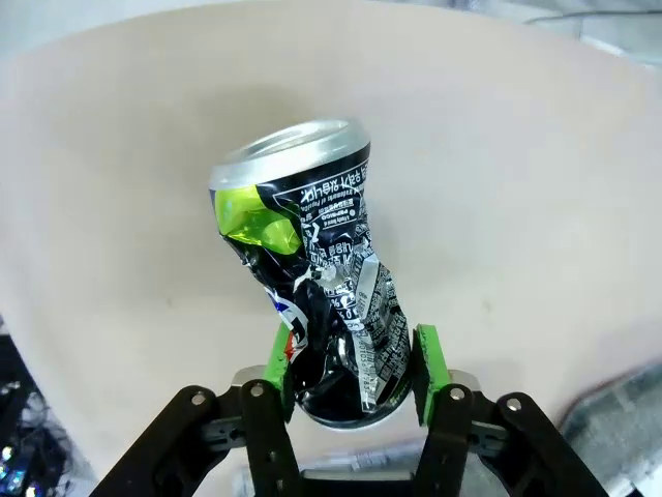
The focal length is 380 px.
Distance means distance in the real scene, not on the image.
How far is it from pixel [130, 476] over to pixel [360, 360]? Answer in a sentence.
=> The distance of pixel [130, 476] from pixel [360, 360] is about 8.3 centimetres.
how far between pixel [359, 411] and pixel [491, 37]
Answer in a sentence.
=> Measured point to point, pixel [359, 411] and pixel [491, 37] are 18.1 centimetres apart.
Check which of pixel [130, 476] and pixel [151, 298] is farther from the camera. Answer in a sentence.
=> Looking at pixel [130, 476] and pixel [151, 298], the one further back is pixel [151, 298].
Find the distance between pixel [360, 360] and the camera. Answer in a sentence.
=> Pixel [360, 360] appears at a camera distance of 12.6 centimetres.
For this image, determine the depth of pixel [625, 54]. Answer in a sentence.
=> The distance between the lens and pixel [625, 54] is 16.0 centimetres.
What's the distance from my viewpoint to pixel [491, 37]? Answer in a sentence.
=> Pixel [491, 37] is at a depth of 15.3 centimetres.
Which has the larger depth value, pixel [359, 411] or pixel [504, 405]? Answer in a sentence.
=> Between pixel [359, 411] and pixel [504, 405], the greater distance from the camera belongs to pixel [359, 411].
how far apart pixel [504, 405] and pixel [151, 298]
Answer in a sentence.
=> The direct distance between pixel [504, 405] and pixel [151, 298] works out to 18.0 centimetres.
